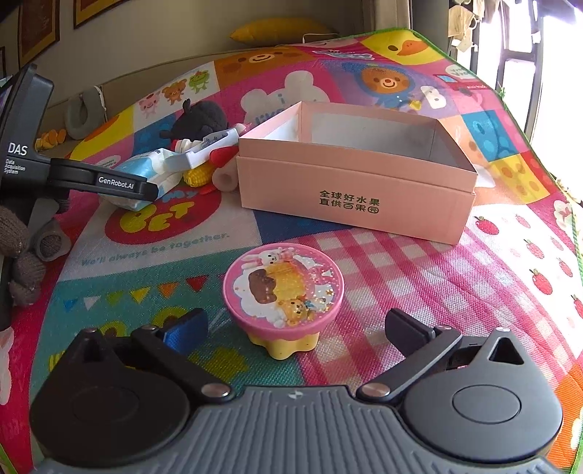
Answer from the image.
camera range to the surface at (122, 247):
21 centimeters
distance to the surface at (124, 141) minus distance to the surface at (348, 129):
9 centimeters
the surface at (234, 290) distance from the surface at (348, 129):
31 centimeters
the surface at (400, 86) or the surface at (339, 35) farther away:
the surface at (339, 35)
farther from lens, the surface at (234, 290) or the surface at (231, 338):
the surface at (231, 338)
